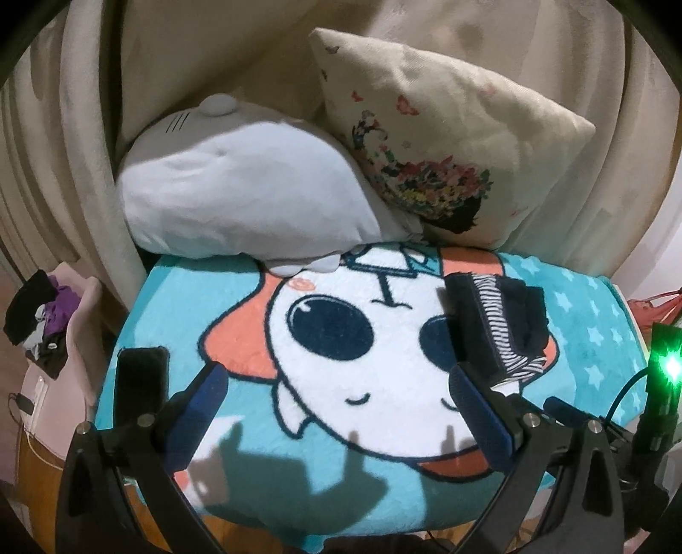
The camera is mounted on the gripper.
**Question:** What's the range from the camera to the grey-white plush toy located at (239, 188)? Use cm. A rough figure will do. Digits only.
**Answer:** 26

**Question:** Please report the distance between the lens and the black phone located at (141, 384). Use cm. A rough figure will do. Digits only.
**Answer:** 22

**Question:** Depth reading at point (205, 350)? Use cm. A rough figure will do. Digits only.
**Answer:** 26

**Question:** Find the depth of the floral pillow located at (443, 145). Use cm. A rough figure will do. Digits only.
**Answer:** 25

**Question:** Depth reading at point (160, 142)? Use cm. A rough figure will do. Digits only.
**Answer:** 24

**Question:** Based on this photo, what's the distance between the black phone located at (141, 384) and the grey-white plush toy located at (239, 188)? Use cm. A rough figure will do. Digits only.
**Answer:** 25

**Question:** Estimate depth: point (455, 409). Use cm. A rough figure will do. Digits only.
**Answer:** 25

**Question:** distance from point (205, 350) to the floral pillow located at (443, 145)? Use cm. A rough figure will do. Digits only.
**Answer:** 36

